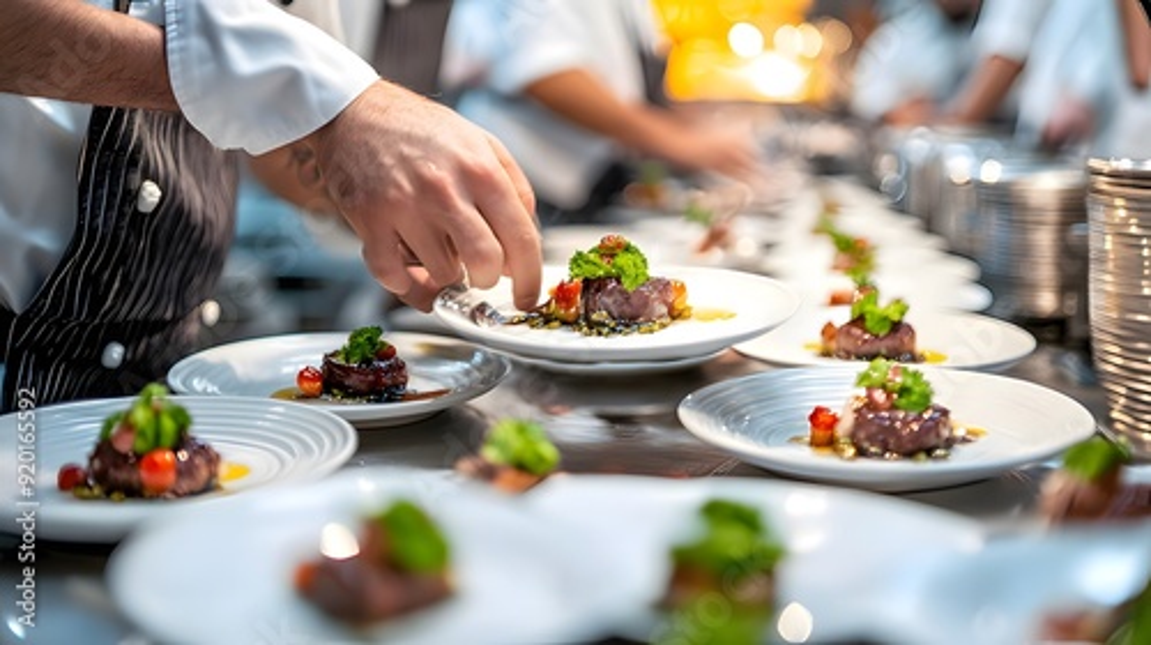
Q1. Check the length of the white round plate at x=965, y=392.
A. 0.279 metres B. 0.981 metres C. 0.523 metres D. 1.840 metres
A1. A

Q2. Estimate the true distance between the white round plate at x=965, y=392 and the green herb garnish at x=730, y=542.
A. 0.222 metres B. 0.536 metres C. 0.345 metres D. 0.143 metres
A2. B

Q3. is the green herb garnish at x=730, y=542 over 0.12 metres wide
A. Yes B. No
A3. B

Q4. Quick question, how long is the dark meat slice at x=369, y=583?
A. 0.037 metres B. 0.071 metres
A4. B

Q5. When you look at this picture and think about how far things are from the camera, which would you say is nearer, the dark meat slice at x=369, y=583 or the white round plate at x=965, y=392?
A. the dark meat slice B. the white round plate
A5. A

Q6. How far away does the green herb garnish at x=730, y=542 sit from the point where this was shot?
A. 1.512 metres B. 0.971 metres C. 2.353 metres
A6. B

